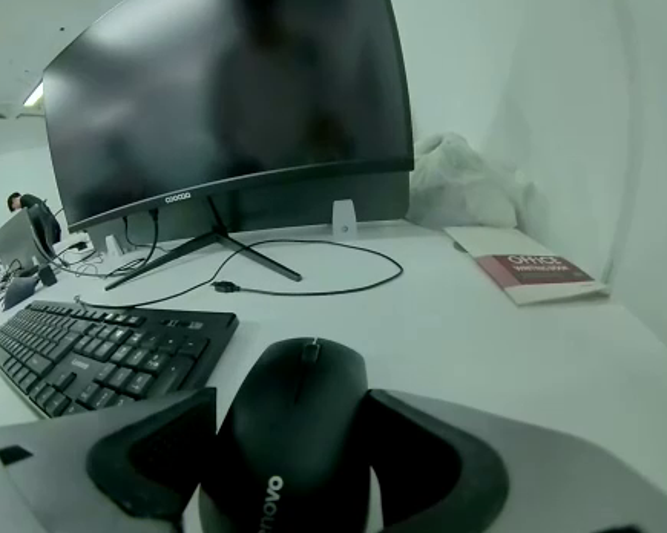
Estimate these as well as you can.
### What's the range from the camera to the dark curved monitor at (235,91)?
Looks like 222 mm.

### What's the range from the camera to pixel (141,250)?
Looks like 448 mm.

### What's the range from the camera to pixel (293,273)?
Looks like 263 mm.

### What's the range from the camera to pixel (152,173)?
Looks like 255 mm.

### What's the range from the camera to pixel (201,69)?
Looks like 207 mm.

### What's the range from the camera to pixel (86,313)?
Looks like 163 mm.

